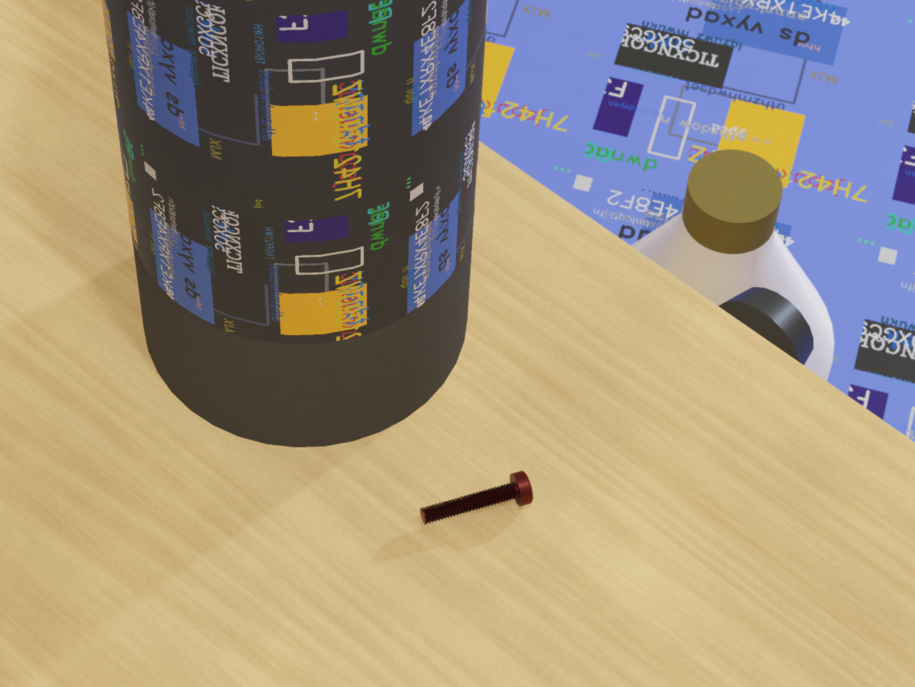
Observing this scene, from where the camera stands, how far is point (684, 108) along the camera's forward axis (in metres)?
1.178

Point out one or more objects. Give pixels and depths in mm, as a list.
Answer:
- bolt (482, 499): 521 mm

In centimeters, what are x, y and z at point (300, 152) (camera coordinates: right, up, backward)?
(-3.0, 3.6, -45.0)

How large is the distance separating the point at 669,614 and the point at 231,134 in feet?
0.480

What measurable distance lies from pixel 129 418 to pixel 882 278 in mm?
647

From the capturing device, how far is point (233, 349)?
0.506 m

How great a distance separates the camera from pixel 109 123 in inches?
23.12

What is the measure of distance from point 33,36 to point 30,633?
0.173 meters

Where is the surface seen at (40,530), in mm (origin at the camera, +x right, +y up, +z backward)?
(-91, -41, -518)

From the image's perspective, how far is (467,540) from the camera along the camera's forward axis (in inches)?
20.49

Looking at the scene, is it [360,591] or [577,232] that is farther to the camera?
[577,232]

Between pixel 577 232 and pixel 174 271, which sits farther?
pixel 577 232

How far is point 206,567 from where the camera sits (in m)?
0.514

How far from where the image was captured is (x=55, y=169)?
0.578 m

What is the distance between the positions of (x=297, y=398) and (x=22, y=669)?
3.24 inches

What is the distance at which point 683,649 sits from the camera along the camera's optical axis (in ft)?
1.661

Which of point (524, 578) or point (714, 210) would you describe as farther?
point (714, 210)

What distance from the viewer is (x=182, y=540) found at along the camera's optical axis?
0.518m
